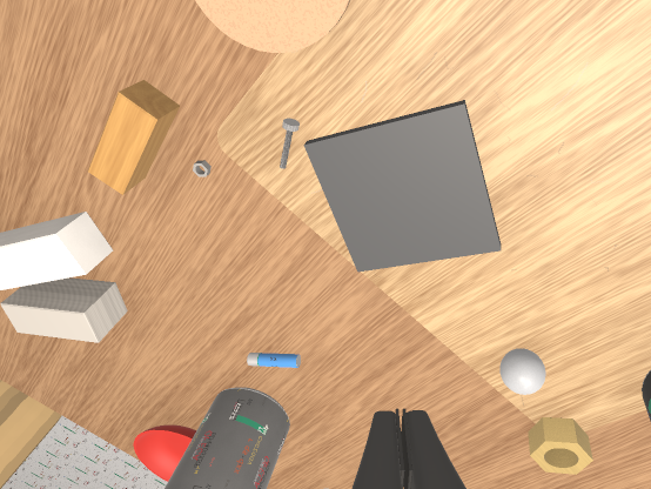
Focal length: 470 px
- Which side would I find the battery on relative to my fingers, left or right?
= left
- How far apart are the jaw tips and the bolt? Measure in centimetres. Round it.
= 19
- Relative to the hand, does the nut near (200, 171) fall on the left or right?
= left
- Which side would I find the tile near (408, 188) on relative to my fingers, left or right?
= right
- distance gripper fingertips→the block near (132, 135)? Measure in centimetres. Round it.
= 23
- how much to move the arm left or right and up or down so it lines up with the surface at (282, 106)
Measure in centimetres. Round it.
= left by 5, up by 3
